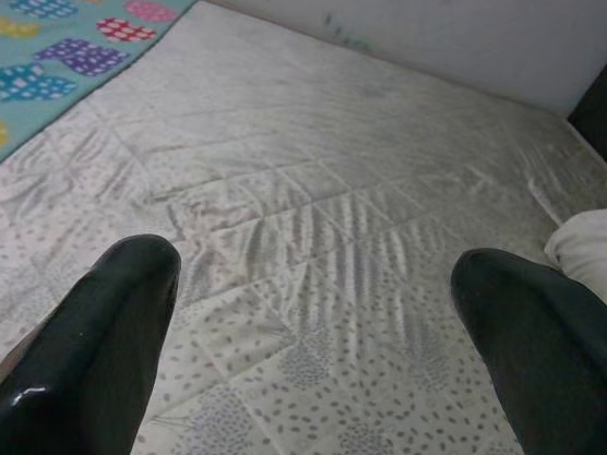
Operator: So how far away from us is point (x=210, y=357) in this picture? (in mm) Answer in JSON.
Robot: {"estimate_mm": 458}
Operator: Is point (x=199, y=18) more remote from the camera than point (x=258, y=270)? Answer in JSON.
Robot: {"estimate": true}
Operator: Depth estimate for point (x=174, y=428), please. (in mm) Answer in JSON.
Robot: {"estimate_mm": 395}
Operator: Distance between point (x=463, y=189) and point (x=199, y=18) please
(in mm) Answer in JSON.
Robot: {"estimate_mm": 841}
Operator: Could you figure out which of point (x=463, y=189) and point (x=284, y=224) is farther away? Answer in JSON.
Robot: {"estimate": "point (x=463, y=189)"}
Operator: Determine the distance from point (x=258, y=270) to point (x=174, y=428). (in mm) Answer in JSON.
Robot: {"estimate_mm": 226}
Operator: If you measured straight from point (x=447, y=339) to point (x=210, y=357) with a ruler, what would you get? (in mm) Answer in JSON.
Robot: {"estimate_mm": 307}
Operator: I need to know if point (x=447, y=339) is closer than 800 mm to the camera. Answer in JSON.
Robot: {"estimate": true}
